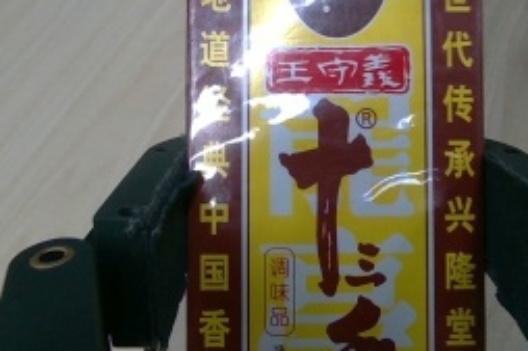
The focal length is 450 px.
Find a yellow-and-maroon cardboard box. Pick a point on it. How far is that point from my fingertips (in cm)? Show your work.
Where the fingertips would meet: pixel (329, 169), depth ≈ 11.4 cm
Yellow-and-maroon cardboard box: pixel (335, 119), depth ≈ 8.2 cm
Forward = object depth - fingertip depth = 8.2 - 11.4 = -3.2 cm
Right of the fingertips ≈ -0.2 cm
Down from the fingertips ≈ -1.1 cm
Total distance = √(forward² + right² + down²) = √((-3.2)² + (-0.2)² + (-1.1)²) = 3.4 cm
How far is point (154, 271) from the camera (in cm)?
6.8
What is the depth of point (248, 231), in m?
0.080
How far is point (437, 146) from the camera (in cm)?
8.1
